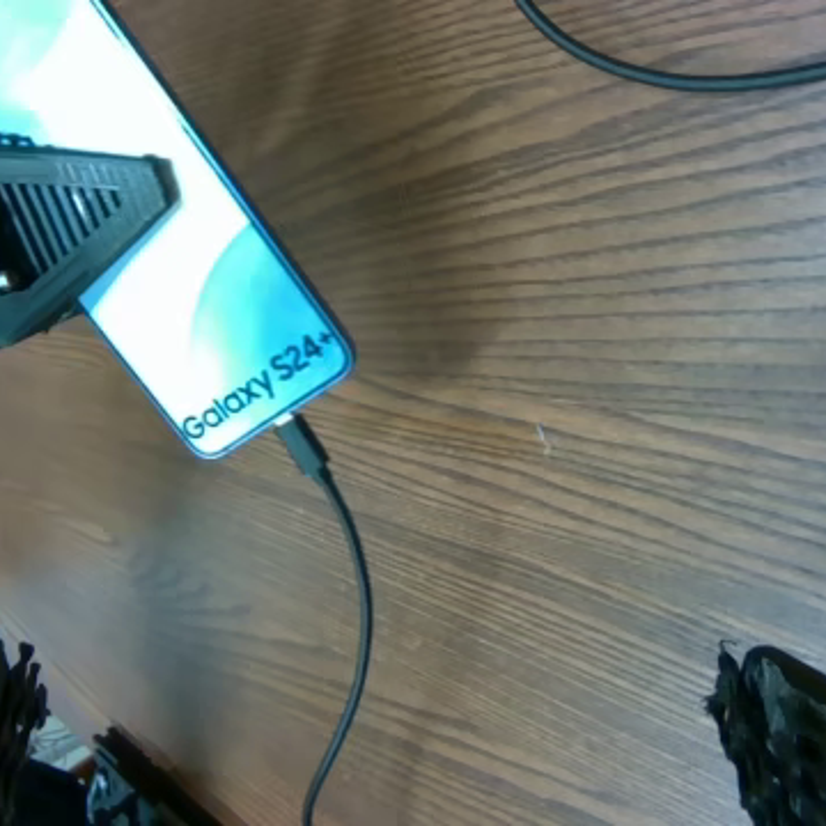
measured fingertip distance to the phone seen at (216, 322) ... 6.9 in
